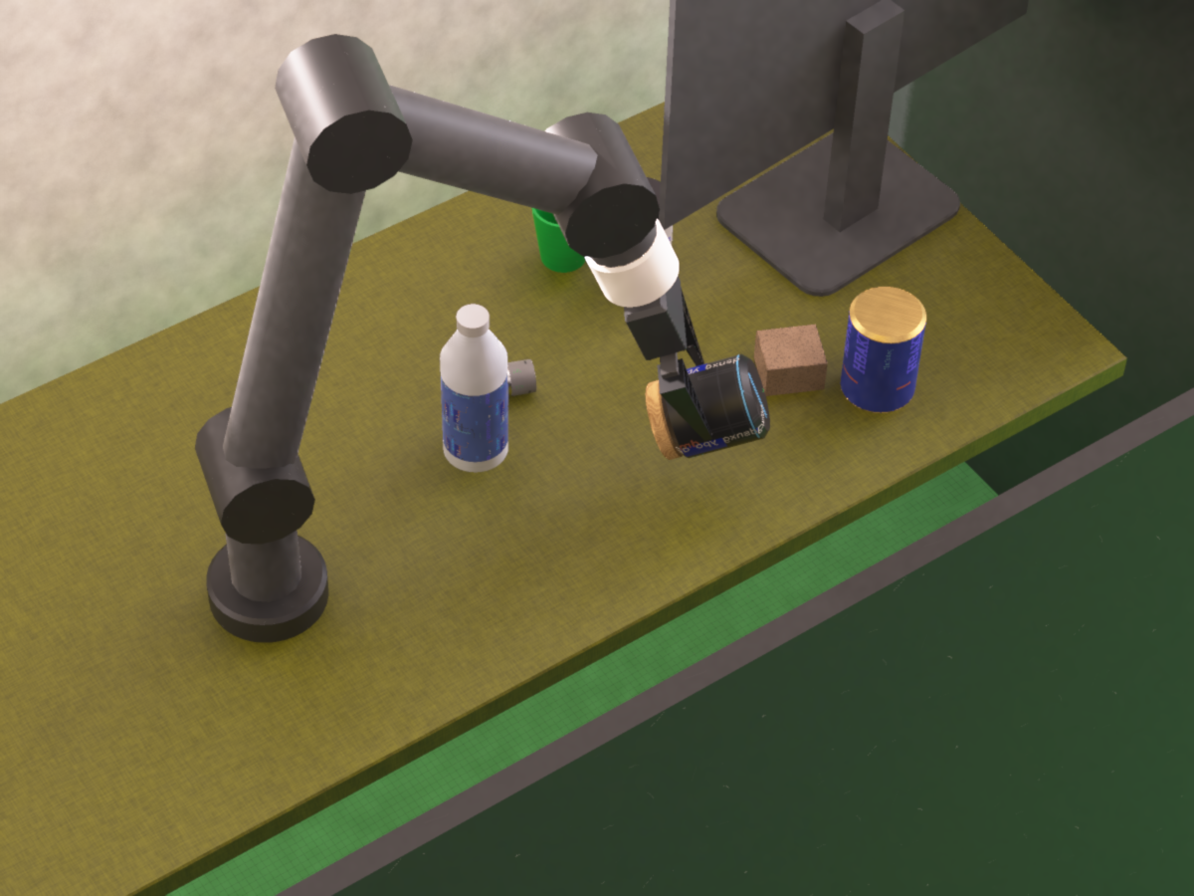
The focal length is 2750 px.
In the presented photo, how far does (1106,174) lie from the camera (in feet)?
9.67

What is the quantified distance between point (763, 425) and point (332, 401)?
1.470 feet

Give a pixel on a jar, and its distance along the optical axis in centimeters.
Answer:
(720,405), 251.9 centimeters

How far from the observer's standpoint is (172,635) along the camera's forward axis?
2516 mm

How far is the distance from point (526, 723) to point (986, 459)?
681 mm

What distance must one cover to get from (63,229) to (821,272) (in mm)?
766

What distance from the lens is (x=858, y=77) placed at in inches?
105.99

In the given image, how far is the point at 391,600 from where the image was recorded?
2547 millimetres

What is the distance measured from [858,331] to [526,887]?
2.925ft

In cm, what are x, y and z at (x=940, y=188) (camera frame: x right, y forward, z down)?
(36.2, 290.0, -27.3)

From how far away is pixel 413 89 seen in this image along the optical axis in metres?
2.90

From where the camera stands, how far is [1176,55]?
2.76 metres

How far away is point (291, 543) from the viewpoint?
2.46 meters

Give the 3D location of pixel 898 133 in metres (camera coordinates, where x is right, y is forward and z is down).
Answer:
(0.359, 3.269, -0.373)

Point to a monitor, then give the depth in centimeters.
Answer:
(792, 96), 268.3 centimeters

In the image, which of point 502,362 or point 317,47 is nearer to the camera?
point 317,47

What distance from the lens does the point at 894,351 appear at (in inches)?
103.75

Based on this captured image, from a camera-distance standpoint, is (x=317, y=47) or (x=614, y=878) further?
(x=317, y=47)

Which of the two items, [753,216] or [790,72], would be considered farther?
[753,216]
